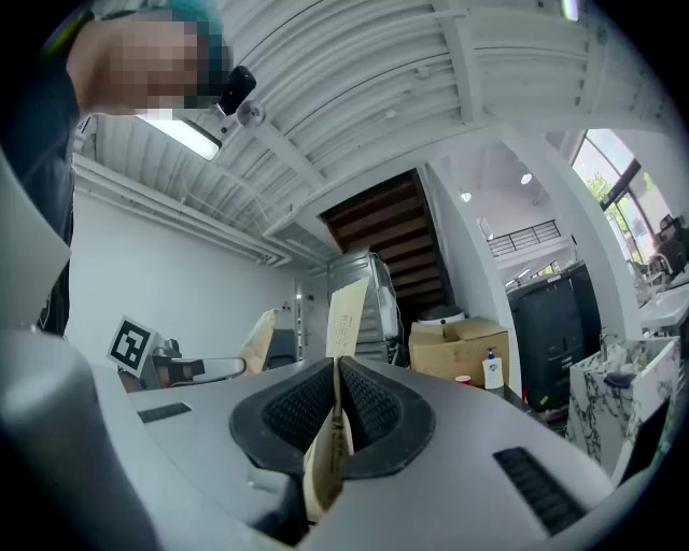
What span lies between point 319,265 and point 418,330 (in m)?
2.17

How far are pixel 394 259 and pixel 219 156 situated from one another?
249.3 centimetres

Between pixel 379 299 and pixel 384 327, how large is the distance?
228 millimetres

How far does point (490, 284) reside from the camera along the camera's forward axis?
0.84 meters

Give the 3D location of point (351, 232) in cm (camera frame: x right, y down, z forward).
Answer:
(10.3, -56.2, 209.9)

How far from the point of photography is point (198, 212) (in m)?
1.46

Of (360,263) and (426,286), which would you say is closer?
(360,263)

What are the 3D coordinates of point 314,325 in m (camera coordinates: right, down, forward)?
(-0.545, 0.950, 2.980)

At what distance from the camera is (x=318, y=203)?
5.615 feet

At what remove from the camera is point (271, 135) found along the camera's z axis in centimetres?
101.8

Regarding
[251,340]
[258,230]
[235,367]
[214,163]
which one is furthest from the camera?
[258,230]

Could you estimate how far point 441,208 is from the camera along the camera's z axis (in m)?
1.52

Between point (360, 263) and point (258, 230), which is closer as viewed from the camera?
point (360, 263)

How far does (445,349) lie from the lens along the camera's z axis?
0.72 metres

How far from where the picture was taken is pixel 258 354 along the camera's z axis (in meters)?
0.23

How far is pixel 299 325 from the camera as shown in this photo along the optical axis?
2768 mm

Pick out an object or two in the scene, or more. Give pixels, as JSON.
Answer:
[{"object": "pale blade", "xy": [343, 322]}, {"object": "pump bottle", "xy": [494, 369]}]

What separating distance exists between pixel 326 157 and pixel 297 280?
2.23 meters
